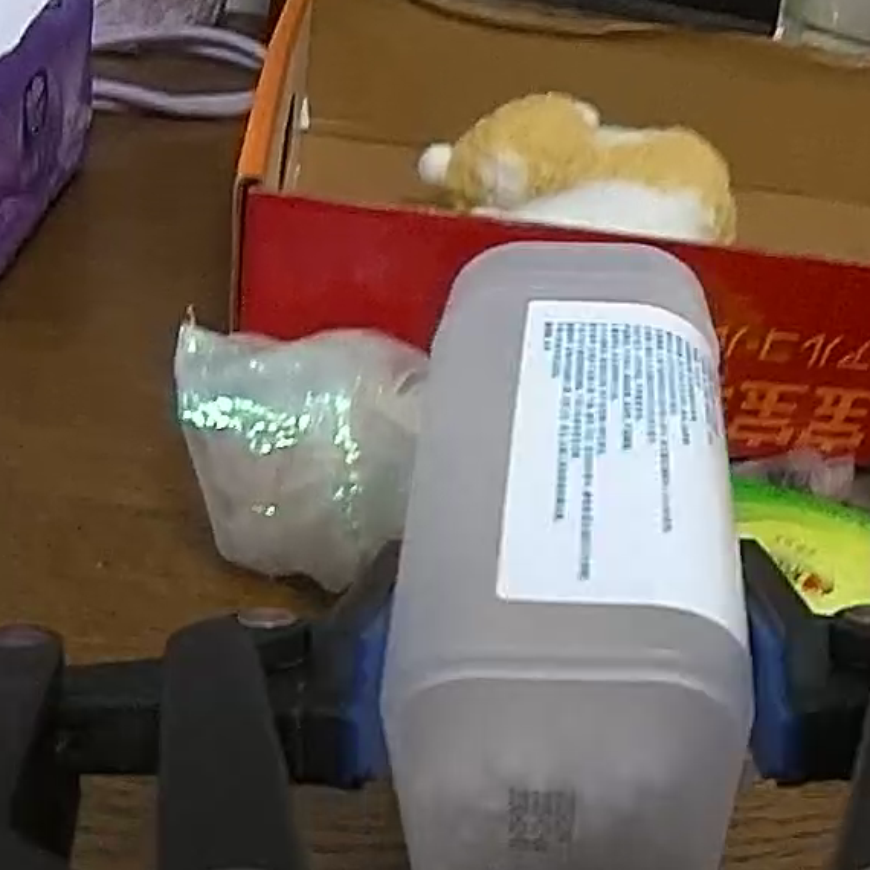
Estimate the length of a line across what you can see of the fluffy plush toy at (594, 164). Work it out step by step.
True size ≈ 10.1 cm
Edge pixels: (440, 143), (729, 183)
Size in the image = √((729 − 440)² + (183 − 143)²) = 292 px
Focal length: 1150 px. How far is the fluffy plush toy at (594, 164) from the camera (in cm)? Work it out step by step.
Distance from the camera = focal length × true size ÷ size in the image = 1150 × 10.1 ÷ 292 = 39.8 cm
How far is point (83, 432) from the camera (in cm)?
27.1
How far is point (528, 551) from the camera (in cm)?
11.7
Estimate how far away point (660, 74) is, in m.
0.482
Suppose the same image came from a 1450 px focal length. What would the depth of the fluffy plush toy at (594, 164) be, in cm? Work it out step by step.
Distance from the camera = focal length × true size ÷ size in the image = 1450 × 10.1 ÷ 292 = 50.2 cm
